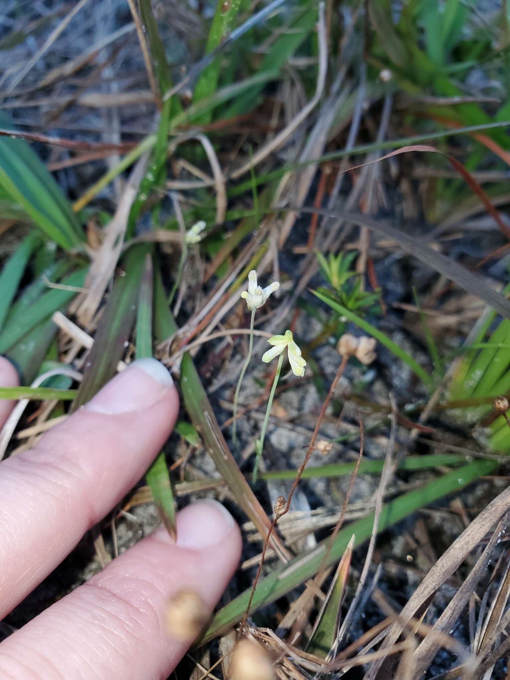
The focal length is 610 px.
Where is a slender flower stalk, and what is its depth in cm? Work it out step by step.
Position in the image: (252, 304)
Edges: (233, 442), (253, 269)
Apparent span = √((253 - 233)² + (442 - 269)²) = 174 px
Real span ≈ 3.0 cm
Distance = focal length · real span / apparent span = 610 · 3.0 / 174 = 10.5 cm
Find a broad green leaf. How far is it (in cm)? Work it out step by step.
Position in the image: (338, 547)
Edges: (199, 641), (497, 462)
Apparent span = √((497 - 199)² + (641 - 462)²) = 348 px
Real span ≈ 6.8 cm
Distance = focal length · real span / apparent span = 610 · 6.8 / 348 = 11.9 cm
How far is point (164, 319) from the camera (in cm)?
14.3
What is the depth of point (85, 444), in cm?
11.9
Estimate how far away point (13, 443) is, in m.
0.134
